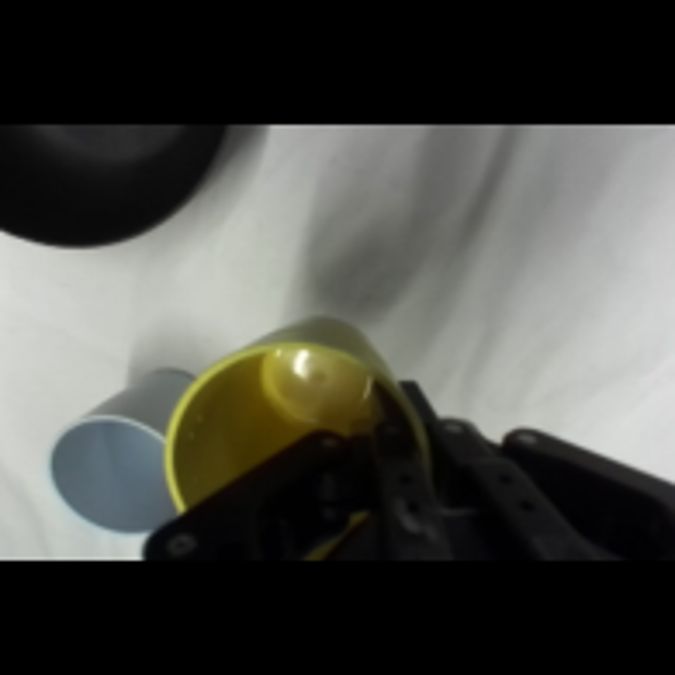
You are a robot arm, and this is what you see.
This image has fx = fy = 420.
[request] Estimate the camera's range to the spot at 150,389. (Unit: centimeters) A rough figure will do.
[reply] roughly 25 cm
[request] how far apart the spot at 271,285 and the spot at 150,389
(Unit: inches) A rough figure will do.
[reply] roughly 4 in
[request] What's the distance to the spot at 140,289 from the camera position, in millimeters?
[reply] roughly 269 mm
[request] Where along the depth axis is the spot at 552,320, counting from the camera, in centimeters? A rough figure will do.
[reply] roughly 27 cm
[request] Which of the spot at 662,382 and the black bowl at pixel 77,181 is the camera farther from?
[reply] the spot at 662,382
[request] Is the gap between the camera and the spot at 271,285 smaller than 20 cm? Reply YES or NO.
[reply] NO
